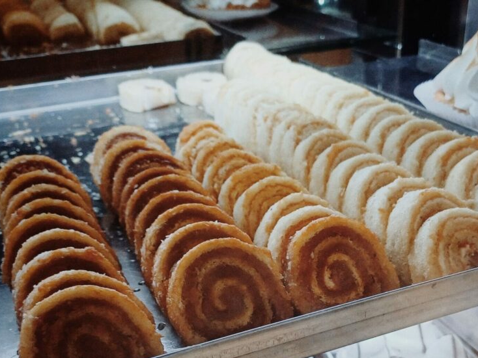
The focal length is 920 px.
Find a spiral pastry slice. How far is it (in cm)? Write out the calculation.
Position in the image: (83, 336)
Endpoints: (18, 349), (152, 321)
Span in pixels = sqrt((152 - 18)^2 + (349 - 321)^2) = 137 px
Real span: about 5.5 cm
Depth = focal length * real span / span in pixels = 920 * 5.5 / 137 = 36.9 cm
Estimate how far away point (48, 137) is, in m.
0.591
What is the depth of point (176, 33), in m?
0.691
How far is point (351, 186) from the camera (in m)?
0.469
